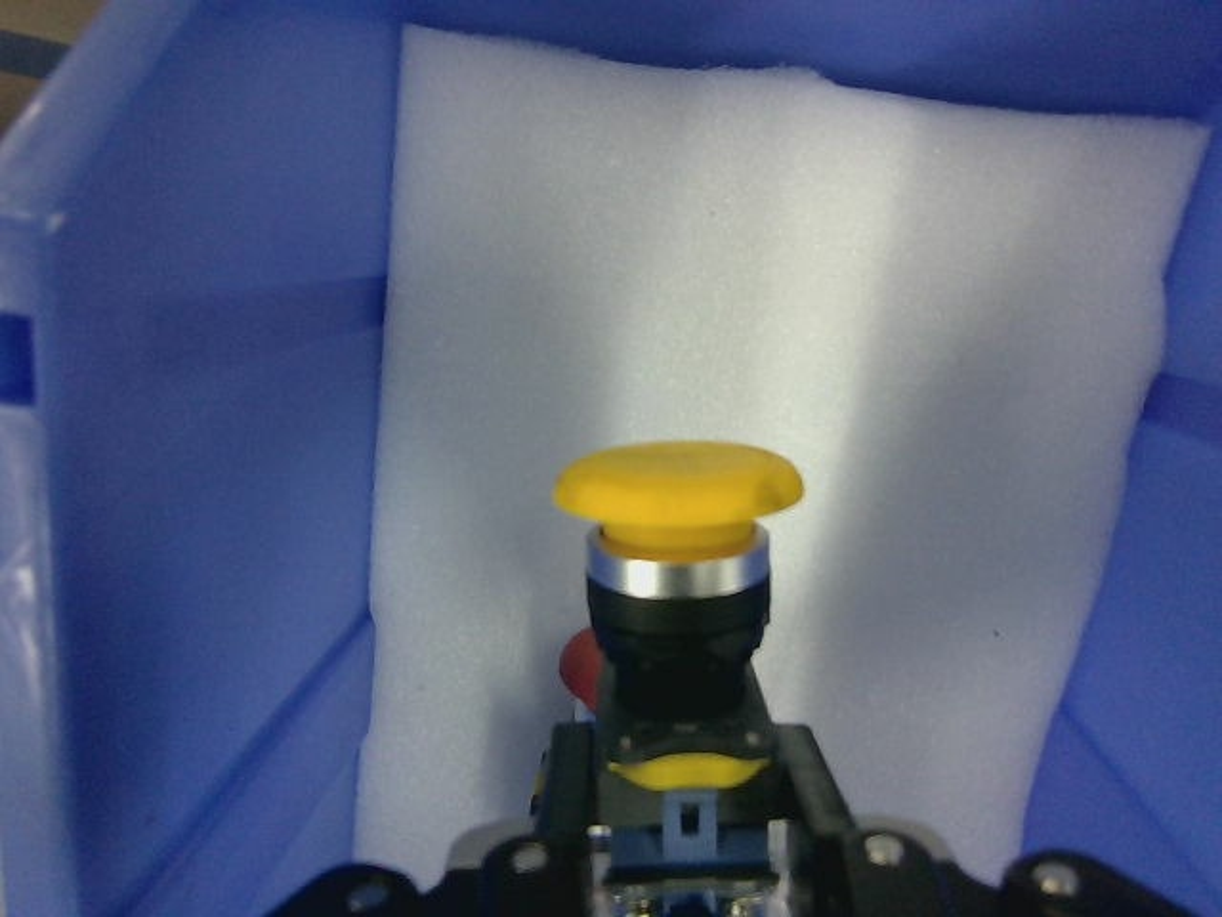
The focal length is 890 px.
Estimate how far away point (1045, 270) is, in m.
0.195
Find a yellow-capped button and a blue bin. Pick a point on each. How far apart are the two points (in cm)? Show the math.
Yellow-capped button: at (690, 501), depth ~ 13.6 cm
Blue bin: at (197, 170), depth ~ 12.4 cm
Gap across the image ~ 8.4 cm
Depth gap = 13.6 - 12.4 = 1.2 cm
Straight-line distance = sqrt(gap across the image**2 + depth gap**2) = sqrt(8.4**2 + 1.2**2) = 8.5 cm
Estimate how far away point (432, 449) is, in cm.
21.3
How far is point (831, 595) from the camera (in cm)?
21.6
